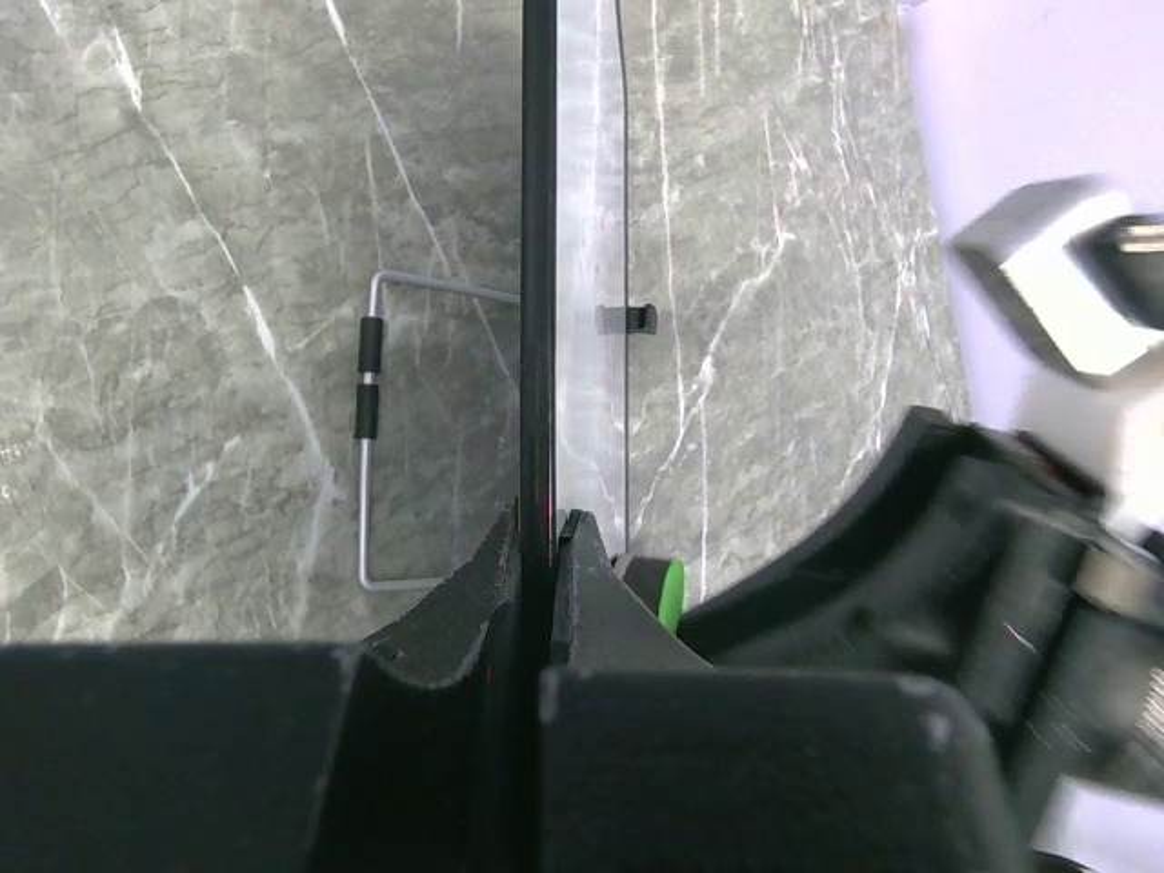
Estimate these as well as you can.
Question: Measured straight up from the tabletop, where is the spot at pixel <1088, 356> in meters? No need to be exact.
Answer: 0.28 m

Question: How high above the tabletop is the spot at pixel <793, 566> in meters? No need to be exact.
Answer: 0.21 m

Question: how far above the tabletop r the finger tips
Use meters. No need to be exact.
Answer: 0.21 m

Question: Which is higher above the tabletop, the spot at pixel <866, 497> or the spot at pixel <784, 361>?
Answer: the spot at pixel <866, 497>

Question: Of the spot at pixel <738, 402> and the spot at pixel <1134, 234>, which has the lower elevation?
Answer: the spot at pixel <738, 402>

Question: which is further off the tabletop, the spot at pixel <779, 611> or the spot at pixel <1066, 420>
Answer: the spot at pixel <1066, 420>

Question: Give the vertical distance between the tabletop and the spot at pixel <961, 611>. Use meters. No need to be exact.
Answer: 0.26 m

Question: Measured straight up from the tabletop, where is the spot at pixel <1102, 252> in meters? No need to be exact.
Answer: 0.28 m

